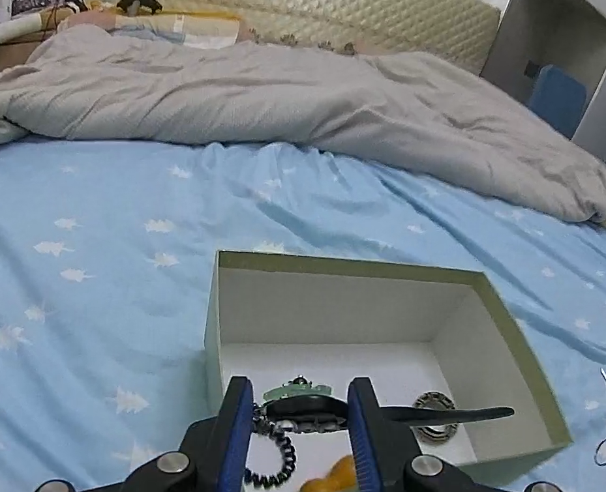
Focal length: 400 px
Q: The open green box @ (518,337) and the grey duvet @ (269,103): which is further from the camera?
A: The grey duvet is further.
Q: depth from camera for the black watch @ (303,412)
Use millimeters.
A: It's roughly 104 mm from the lens.
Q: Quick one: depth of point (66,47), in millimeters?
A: It's about 773 mm away.
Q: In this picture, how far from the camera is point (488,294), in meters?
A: 0.329 m.
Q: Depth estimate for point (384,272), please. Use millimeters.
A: Point (384,272) sits about 312 mm away.
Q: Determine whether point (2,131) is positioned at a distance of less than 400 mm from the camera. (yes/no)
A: No.
